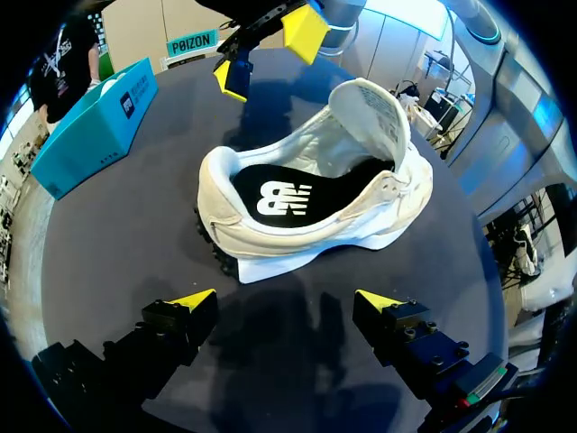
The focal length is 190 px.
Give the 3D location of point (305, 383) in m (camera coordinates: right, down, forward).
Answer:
(0.018, 0.161, 0.137)

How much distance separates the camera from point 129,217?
0.204 m

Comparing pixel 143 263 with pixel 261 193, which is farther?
pixel 143 263

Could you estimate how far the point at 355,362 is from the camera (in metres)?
0.148

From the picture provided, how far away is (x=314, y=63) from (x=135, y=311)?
32.03 inches

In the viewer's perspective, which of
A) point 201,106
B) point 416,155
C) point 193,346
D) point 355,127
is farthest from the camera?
point 201,106

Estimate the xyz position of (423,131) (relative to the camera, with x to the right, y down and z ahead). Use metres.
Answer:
(1.529, -1.004, 1.556)

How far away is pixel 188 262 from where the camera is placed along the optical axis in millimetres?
186

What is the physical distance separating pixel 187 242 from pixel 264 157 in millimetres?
131

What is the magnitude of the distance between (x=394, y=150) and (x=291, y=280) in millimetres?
150

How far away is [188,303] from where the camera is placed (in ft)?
0.246

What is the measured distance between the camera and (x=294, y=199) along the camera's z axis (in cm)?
15.5

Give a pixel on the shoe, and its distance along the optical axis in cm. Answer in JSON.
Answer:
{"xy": [315, 207], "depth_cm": 15.9}

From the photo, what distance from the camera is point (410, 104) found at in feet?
5.109

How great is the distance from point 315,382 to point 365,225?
16.2cm

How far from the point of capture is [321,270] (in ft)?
0.635

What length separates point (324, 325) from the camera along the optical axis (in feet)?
0.549

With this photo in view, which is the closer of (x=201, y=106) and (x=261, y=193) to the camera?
(x=261, y=193)
